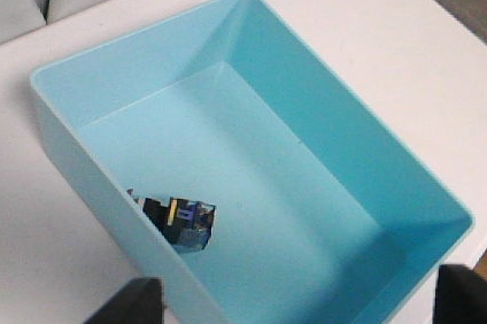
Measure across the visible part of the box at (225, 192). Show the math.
Actual size ≈ 24.8 cm
Edge pixels: (135, 264), (351, 93)
Size in pixels = √((351 - 135)² + (264 - 93)²) = 275 px
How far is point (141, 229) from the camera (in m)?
0.407
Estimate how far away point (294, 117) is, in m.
0.598
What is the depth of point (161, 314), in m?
0.108
